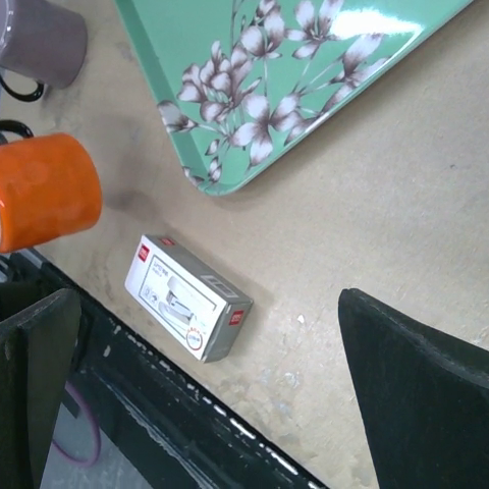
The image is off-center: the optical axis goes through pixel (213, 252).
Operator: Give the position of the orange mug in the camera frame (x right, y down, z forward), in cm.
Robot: (-14.1, -5.4, 33.7)
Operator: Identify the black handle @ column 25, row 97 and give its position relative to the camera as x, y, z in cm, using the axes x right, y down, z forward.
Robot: (-23.5, -19.4, 55.3)
